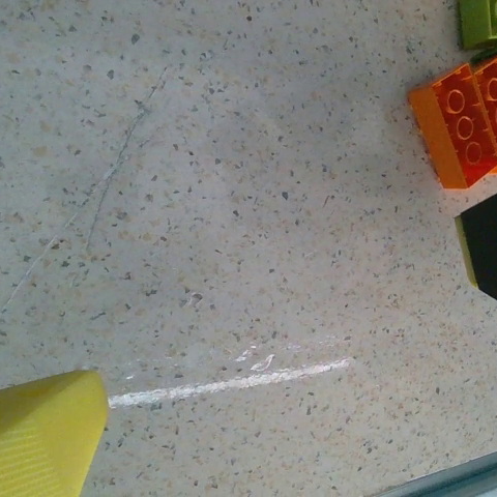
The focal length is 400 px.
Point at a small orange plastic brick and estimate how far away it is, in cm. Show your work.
Location: (447, 106)
Endpoints: (438, 80), (477, 180)
Size in pixels = sqrt((477 - 438)^2 + (180 - 80)^2) = 107 px
True size ≈ 6.2 cm
Depth = focal length * true size / size in pixels = 400 * 6.2 / 107 = 23.2 cm
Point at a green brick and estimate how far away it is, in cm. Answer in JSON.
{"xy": [491, 23], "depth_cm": 23.4}
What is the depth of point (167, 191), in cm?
18.4
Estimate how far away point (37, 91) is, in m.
0.158
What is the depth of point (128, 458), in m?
0.192
